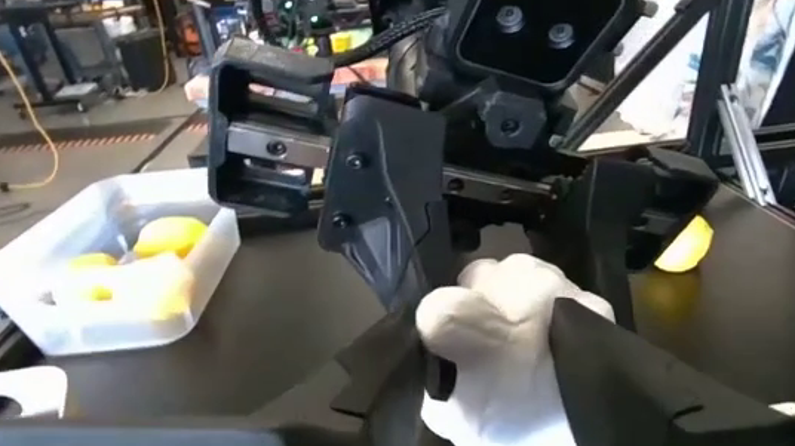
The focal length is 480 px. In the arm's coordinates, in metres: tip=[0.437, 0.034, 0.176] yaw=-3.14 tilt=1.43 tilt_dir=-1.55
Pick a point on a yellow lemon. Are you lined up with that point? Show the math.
Yellow lemon: pixel (687, 251)
Where the gripper would land if lowered straight down: (495, 323)
Gap right in the picture ≈ 0.179 m
Gap up in the picture ≈ 0.274 m
Picture right, in the arm's axes = (cos(yaw), sin(yaw)) = (cos(-3.14), sin(-3.14)) = (-1.000, -0.002)
Picture up, in the arm's axes = (-sin(yaw), cos(yaw)) = (0.002, -1.000)
Move = gap right · picture right + gap up · picture up = 0.179 · (-1.000, -0.002) + 0.274 · (0.002, -1.000) = (-0.178, -0.274) m
New position = tip + move = (0.437, 0.034) + (-0.178, -0.274) = (0.259, -0.240) m
Distance to move = √((-0.178)² + (-0.274)²) = 0.327 m
Lined up (within 0.02 m)? 0.327 ≥ 0.02, so no
